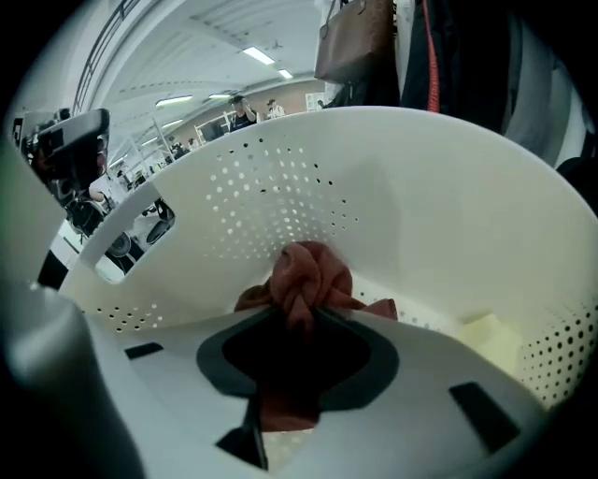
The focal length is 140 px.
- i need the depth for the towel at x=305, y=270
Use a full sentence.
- In this image, the depth of the towel at x=305, y=270 is roughly 10.5 centimetres.
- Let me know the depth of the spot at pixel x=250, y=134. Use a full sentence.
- Measured from the camera, the spot at pixel x=250, y=134 is 8.7 centimetres away.
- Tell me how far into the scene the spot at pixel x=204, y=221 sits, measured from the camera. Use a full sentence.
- The spot at pixel x=204, y=221 lies at roughly 9.3 centimetres from the camera.
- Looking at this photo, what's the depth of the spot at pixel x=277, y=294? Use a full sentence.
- The distance from the camera to the spot at pixel x=277, y=294 is 10.2 centimetres.
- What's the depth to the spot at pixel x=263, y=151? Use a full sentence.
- The scene depth at the spot at pixel x=263, y=151 is 9.4 centimetres.
